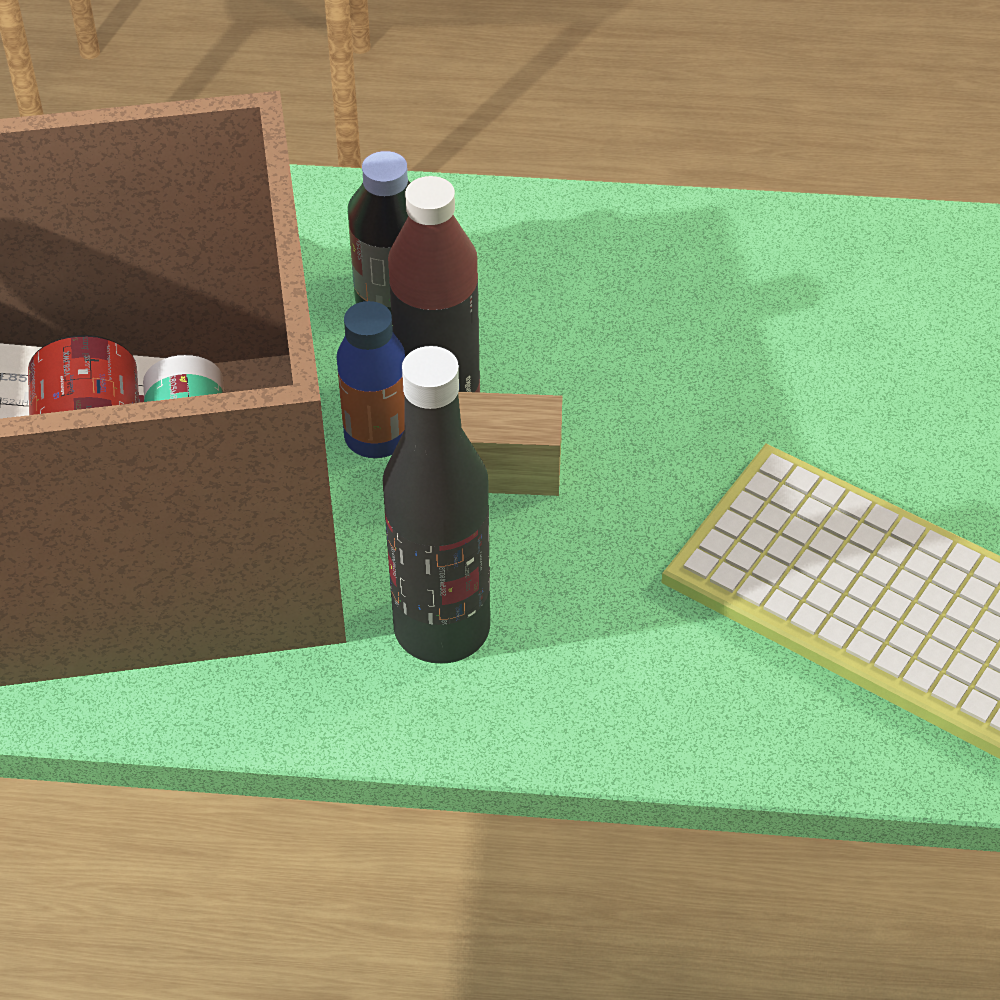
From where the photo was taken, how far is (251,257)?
1352 millimetres

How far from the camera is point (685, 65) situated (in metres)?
2.889

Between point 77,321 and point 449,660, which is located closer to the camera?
point 449,660

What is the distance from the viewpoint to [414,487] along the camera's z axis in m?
1.149

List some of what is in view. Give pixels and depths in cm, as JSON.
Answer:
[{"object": "block", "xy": [515, 439], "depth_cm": 131.3}]

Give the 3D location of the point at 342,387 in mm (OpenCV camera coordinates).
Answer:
(-101, -72, 1331)

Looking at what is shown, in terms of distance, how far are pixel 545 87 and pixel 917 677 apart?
1.771m

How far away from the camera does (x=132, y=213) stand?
130.8cm

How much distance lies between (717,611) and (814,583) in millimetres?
62

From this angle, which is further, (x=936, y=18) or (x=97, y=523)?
(x=936, y=18)

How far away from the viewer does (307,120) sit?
9.245 feet

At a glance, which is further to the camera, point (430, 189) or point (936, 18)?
point (936, 18)

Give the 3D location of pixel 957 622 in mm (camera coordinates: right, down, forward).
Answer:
(279, 75, 1263)

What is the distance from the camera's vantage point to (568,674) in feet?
4.124

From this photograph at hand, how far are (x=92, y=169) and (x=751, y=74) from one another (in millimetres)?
1751

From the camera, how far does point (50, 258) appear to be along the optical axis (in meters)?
1.326

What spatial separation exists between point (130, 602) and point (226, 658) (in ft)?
0.270

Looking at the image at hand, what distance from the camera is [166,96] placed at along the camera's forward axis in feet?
9.357
